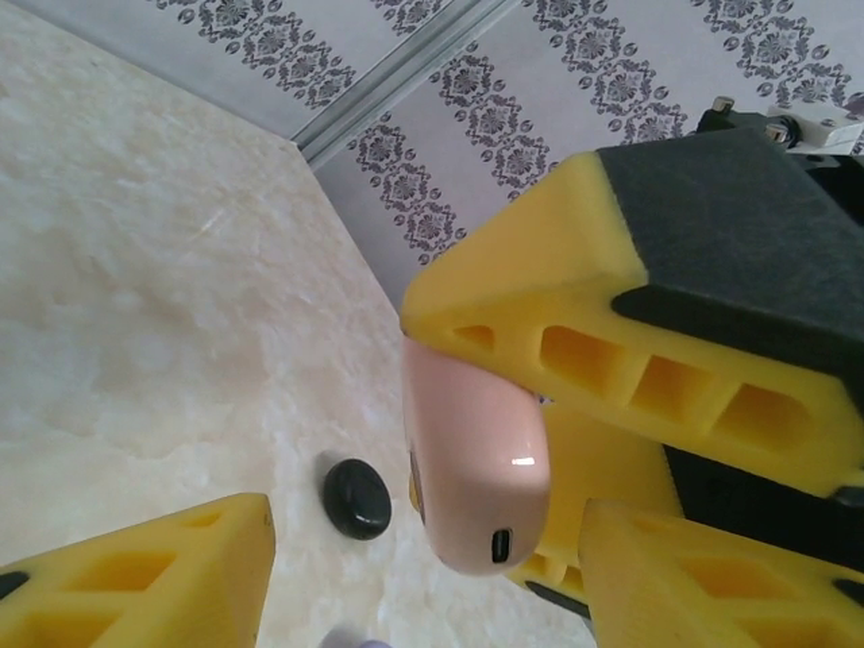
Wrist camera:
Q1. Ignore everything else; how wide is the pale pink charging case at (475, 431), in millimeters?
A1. 22 mm

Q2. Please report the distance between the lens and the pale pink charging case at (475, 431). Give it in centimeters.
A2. 7.7 cm

